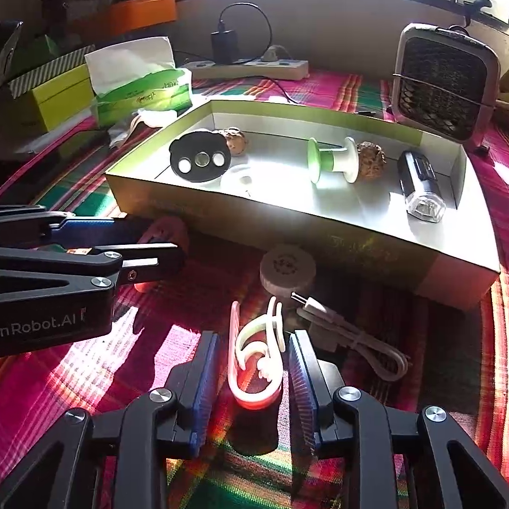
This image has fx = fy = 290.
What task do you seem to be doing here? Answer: Picking up small items from the table, probably to put them in the open box.
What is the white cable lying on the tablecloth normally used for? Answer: Charging or connecting devices
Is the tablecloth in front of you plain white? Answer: No, it isn't.
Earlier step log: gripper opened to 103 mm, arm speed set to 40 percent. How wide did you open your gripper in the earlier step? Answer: 103 mm
What would you say the width of the round puck at (x=286, y=271) is? Reply in plain English. Answer: The round puck at (x=286, y=271) is roughly 27 mm across.
What's the distance from my viewpoint to the black disc at (x=199, y=161)? Reply in plain English. Answer: Looking through the camera, the black disc at (x=199, y=161) is about 196 mm away.
